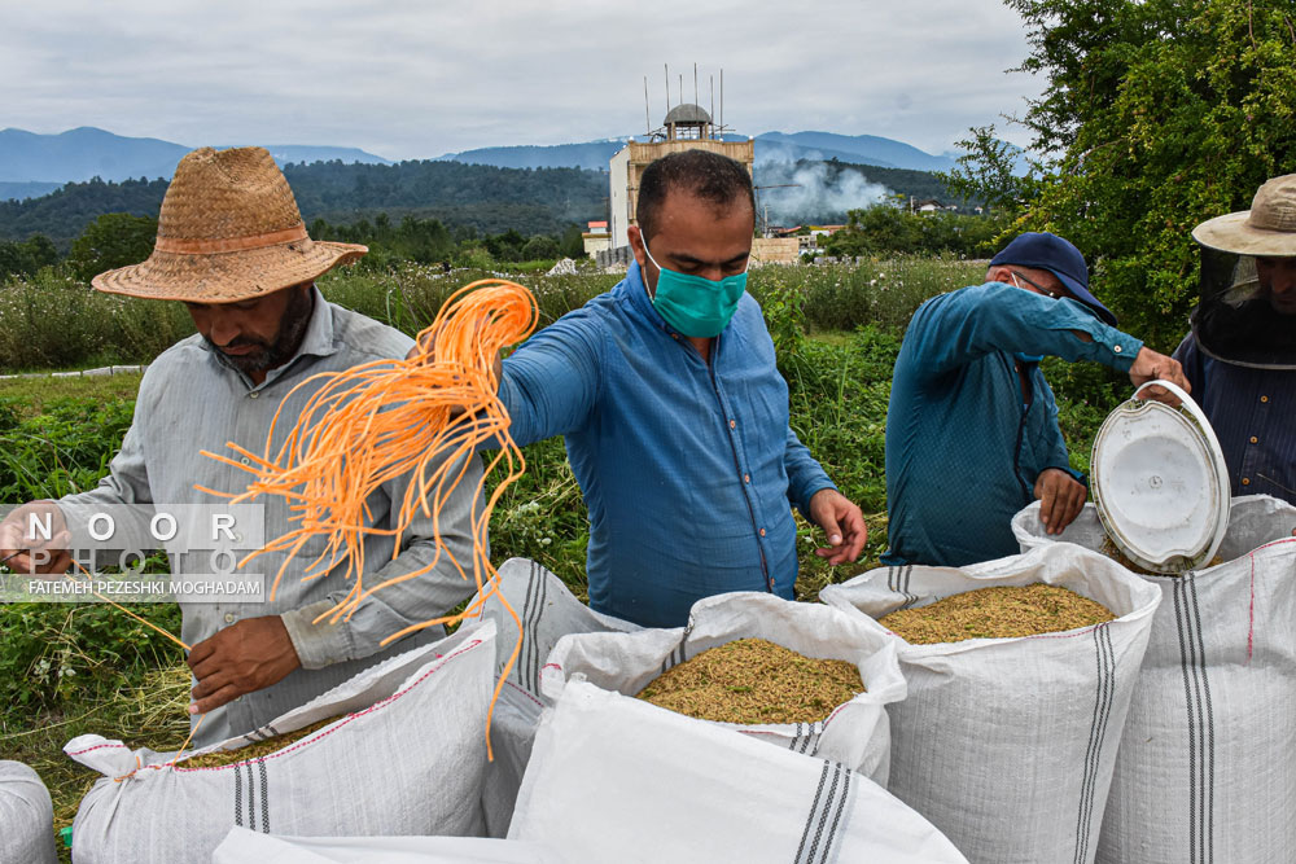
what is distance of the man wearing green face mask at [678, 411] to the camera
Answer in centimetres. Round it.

That's 155 centimetres.

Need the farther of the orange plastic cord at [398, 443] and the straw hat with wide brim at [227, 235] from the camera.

The straw hat with wide brim is further.

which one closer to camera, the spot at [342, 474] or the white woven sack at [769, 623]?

The spot at [342, 474] is nearer.

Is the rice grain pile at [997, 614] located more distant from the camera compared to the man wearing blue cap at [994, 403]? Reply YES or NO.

NO

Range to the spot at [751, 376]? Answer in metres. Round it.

1.66 metres.

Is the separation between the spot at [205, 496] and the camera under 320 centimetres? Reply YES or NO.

YES

